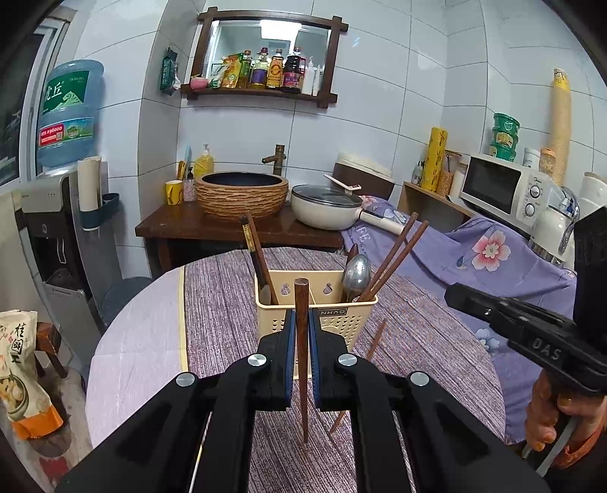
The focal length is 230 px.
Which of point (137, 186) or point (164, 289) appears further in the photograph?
point (137, 186)

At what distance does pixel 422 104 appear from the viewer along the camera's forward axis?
3.399ft

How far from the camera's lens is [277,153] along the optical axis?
101.7 centimetres

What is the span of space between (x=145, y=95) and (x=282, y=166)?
0.715m

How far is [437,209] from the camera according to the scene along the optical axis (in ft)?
3.804

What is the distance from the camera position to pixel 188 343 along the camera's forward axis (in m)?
0.338

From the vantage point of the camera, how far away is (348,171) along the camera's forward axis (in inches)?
38.29

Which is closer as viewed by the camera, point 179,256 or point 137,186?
point 137,186

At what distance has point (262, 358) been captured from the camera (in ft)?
0.258

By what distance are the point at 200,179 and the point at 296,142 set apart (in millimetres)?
530

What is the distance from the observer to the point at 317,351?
3.37 inches

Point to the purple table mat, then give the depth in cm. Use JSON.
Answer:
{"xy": [228, 303], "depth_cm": 44.6}

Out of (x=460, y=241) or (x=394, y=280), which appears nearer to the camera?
(x=394, y=280)

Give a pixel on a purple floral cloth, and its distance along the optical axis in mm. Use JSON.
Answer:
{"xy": [474, 258], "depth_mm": 683}

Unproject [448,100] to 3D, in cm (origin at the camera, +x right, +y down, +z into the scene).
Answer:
(88.8, -94.5, 97.5)

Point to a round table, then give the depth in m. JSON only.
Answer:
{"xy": [129, 341], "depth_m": 0.301}

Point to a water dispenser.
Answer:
[57,212]

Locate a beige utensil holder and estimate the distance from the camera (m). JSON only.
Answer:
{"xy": [334, 319], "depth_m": 0.263}

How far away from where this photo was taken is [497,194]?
2.295 ft

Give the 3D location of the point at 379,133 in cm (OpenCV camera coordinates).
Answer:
(42.0, -67.0, 111.0)

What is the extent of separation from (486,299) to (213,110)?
49.21 inches

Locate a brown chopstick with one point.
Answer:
(302, 364)

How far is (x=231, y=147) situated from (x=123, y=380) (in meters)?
1.096
